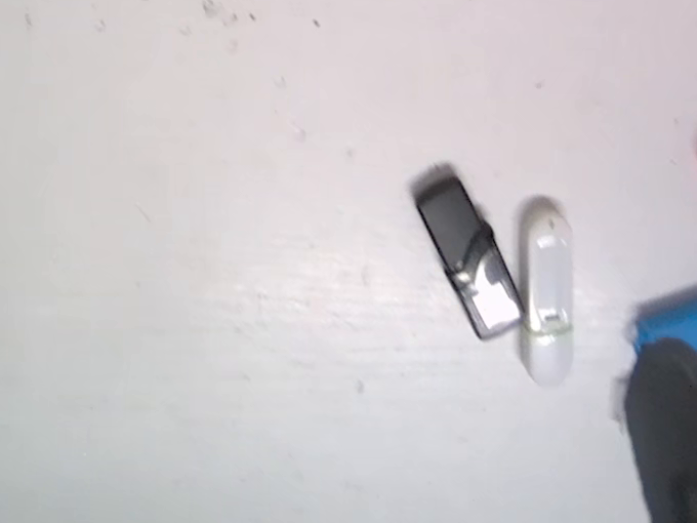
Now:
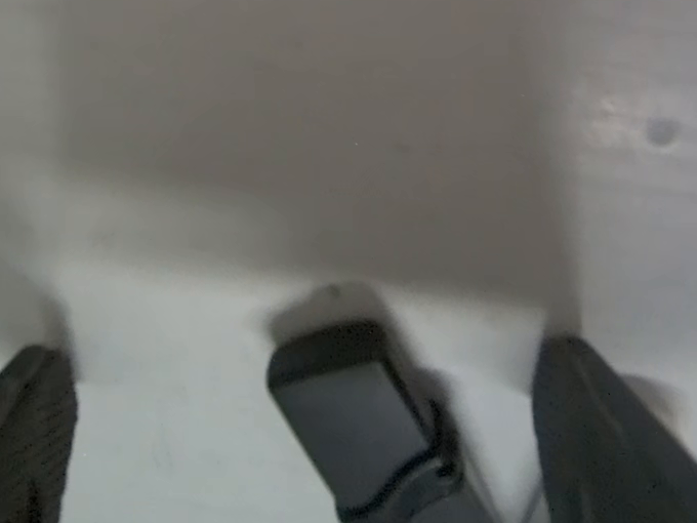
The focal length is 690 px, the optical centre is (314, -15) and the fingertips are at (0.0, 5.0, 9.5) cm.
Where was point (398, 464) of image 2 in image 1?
[468, 242]
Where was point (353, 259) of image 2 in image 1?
[445, 154]
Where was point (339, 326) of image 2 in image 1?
[442, 180]
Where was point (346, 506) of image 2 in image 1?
[449, 268]
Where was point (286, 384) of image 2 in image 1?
[422, 203]
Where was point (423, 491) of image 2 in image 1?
[485, 256]
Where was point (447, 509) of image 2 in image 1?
[491, 266]
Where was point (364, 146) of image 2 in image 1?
[447, 102]
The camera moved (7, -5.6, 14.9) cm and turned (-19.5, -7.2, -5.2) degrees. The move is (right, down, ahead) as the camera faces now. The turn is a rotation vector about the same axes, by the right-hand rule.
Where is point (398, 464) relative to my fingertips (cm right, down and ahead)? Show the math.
Match in image 1: (468, 242)
Lens distortion: small
Corrected for the turn = (468, 242) rotated by (19.5, 7.2, 5.2) degrees = (536, 16)
Disparity in y = 16 − 464 = -448 px
Pixels from centre = 16 − (-15) = 31 px
Depth = (focal length × move down − pixels from centre × move ahead) / disparity = (690 × (-5.6) − 31 × 14.9) / (-448) = (-3864 − 461.9) / (-448) = -4325.9 / (-448) = 9.7 cm
Right of the camera ≈ 1.2 cm
Down from the camera ≈ 6.3 cm
From the fingertips = (right, down, depth) − fingertips = (1.2, 6.3, 9.7) − (0.0, 5.0, 9.5) = (1.2, 1.3, 0.2) cm
Between the fingers? maybe
